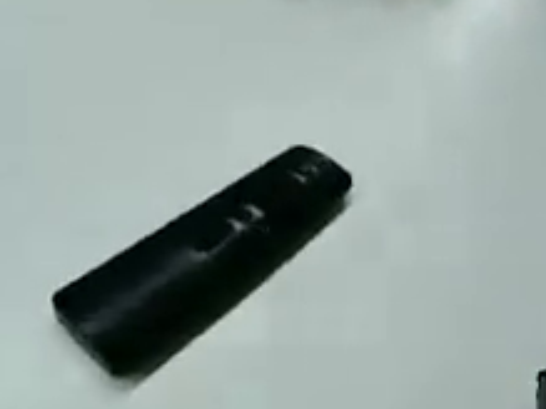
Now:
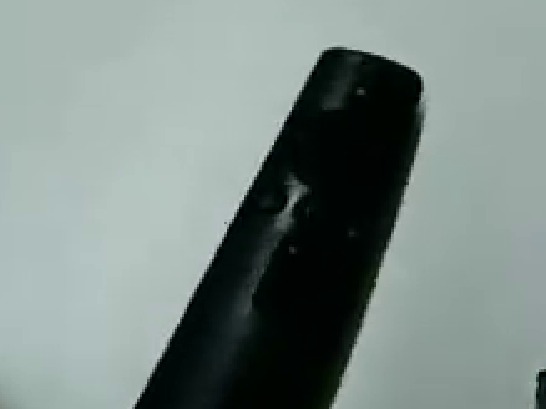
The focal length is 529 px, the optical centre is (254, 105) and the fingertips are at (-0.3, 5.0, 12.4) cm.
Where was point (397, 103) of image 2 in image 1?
[331, 188]
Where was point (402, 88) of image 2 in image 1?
[338, 182]
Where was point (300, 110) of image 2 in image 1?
[268, 168]
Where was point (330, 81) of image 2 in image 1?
[296, 161]
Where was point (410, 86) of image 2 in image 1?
[343, 182]
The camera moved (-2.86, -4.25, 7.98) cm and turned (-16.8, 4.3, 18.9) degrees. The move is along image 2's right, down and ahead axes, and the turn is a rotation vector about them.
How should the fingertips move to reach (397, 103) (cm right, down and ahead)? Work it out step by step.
In image 1: (331, 188)
Lens distortion: small
With the camera's turn undone = (331, 188) rotated by (16.8, -4.3, -18.9) degrees = (289, 12)
Parallax in x = 289 − 397 = -108 px
Pixels from centre = 289 − 254 = 35 px
Depth = (focal length × move right − pixels from centre × move ahead) ÷ parallax = (529 × (-2.86) − 35 × 7.98) ÷ (-108) = (-1512.94 − 279.3) ÷ (-108) = -1792.24 ÷ (-108) = 16.6 cm
Right of the camera = (x − centre x) × depth ÷ focal length = (397 − 254) × 16.6 ÷ 529 = 4.5 cm
Down from the camera = (y − centre y) × depth ÷ focal length = (103 − 105) × 16.6 ÷ 529 = -0.1 cm
Offset = (right, down, depth) − fingertips = (4.5, -0.1, 16.6) − (-0.3, 5.0, 12.4) = (4.8, -5.1, 4.2) cm
Between the fingers? no
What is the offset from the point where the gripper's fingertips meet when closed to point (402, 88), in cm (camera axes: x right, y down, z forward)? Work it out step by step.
In image 1: (338, 182)
Lens distortion: small
With the camera's turn undone = (338, 182) rotated by (16.8, -4.3, -18.9) degrees = (293, 4)
Parallax in x = 293 − 402 = -109 px
Pixels from centre = 293 − 254 = 39 px
Depth = (focal length × move right − pixels from centre × move ahead) ÷ parallax = (529 × (-2.86) − 39 × 7.98) ÷ (-109) = (-1512.94 − 311.22) ÷ (-109) = -1824.16 ÷ (-109) = 16.7 cm
Right of the camera = (x − centre x) × depth ÷ focal length = (402 − 254) × 16.7 ÷ 529 = 4.7 cm
Down from the camera = (y − centre y) × depth ÷ focal length = (88 − 105) × 16.7 ÷ 529 = -0.5 cm
Offset = (right, down, depth) − fingertips = (4.7, -0.5, 16.7) − (-0.3, 5.0, 12.4) = (5.0, -5.5, 4.3) cm
Between the fingers? no
